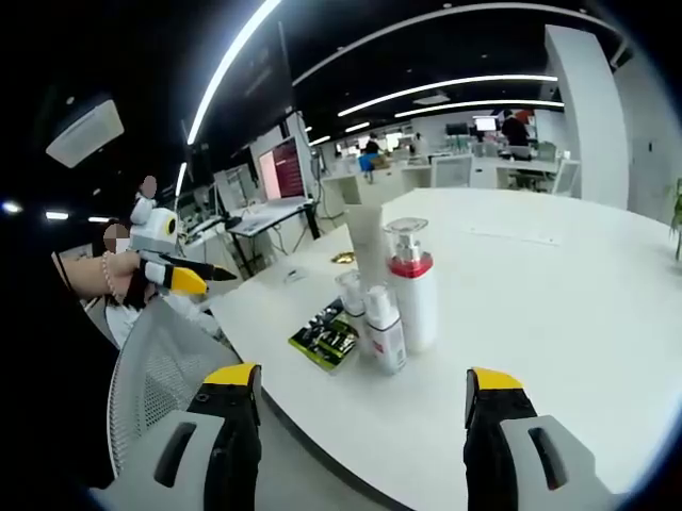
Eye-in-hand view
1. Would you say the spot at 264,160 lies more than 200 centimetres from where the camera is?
no
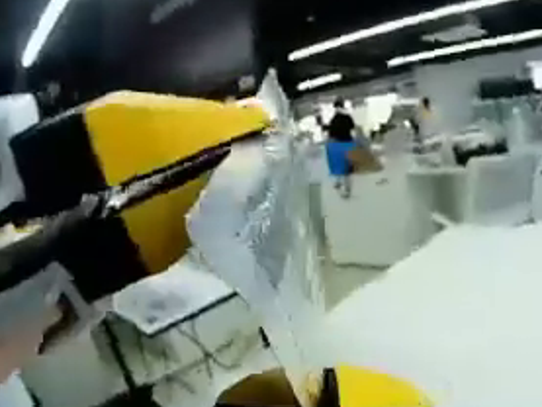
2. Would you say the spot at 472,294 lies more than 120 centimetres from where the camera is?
no
